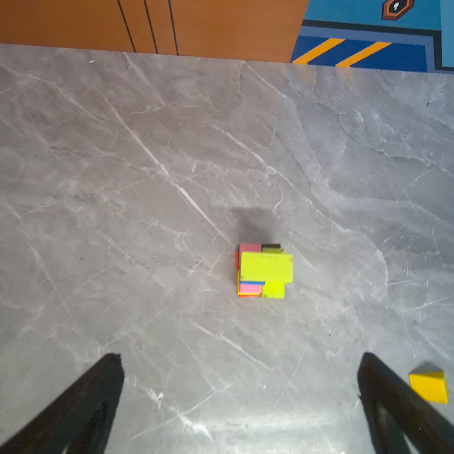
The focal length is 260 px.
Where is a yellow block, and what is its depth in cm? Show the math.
Position in the image: (263, 267)
Edges: (240, 266), (292, 268)
Span in pixels = √((292 − 240)² + (268 − 266)²) = 52 px
Real span ≈ 6.0 cm
Depth = focal length × real span / span in pixels = 260 × 6.0 / 52 = 30.0 cm
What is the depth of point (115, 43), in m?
0.431
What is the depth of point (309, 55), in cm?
45.6
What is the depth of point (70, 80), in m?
0.424
